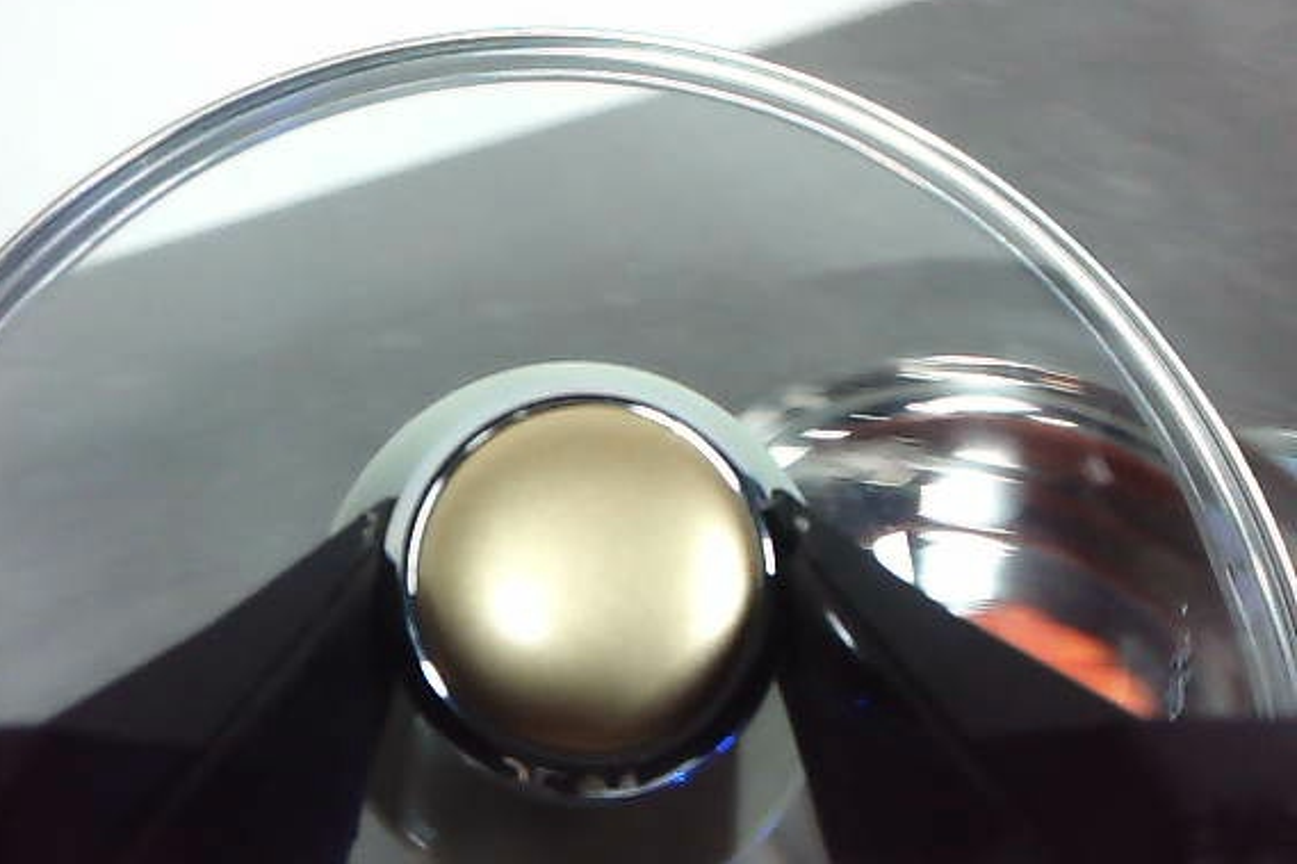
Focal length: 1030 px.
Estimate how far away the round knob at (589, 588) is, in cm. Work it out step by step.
Actual size ≈ 3.6 cm
Edges: (589, 402), (589, 760)
Size in pixels = 760 - 402 = 358 px
Distance from the camera = focal length × actual size / size in pixels = 1030 × 3.6 / 358 = 10.4 cm
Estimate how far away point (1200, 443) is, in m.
0.16
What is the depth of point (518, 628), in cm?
10.0
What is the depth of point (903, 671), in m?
0.09
